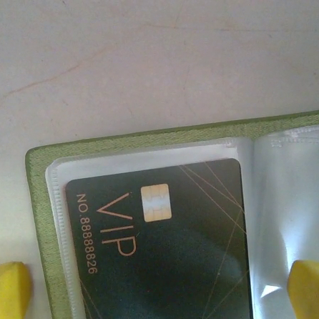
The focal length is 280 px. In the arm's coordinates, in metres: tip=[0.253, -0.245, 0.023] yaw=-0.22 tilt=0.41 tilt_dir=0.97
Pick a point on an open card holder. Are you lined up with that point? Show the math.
Open card holder: at (49, 235)
Spot straight below the gripper: (158, 276)
Error right in the image: about -0.036 m
Error up in the image: about 0.014 m
Image right, in the arm's axes = (cos(yaw), sin(yaw)) = (cos(-0.22), sin(-0.22)) = (0.976, -0.218)
Image up, in the arm's axes = (-sin(yaw), cos(yaw)) = (0.218, 0.976)
Move = error right * image right + error up * image up = -0.036 * (0.976, -0.218) + 0.014 * (0.218, 0.976) = (-0.032, 0.022) m
New position = tip + move = (0.253, -0.245) + (-0.032, 0.022) = (0.221, -0.223) m
Length of the move = sqrt((-0.032)^2 + 0.022^2) = 0.039 m
Lined up (within 0.02 m)? 0.039 >= 0.02, so no
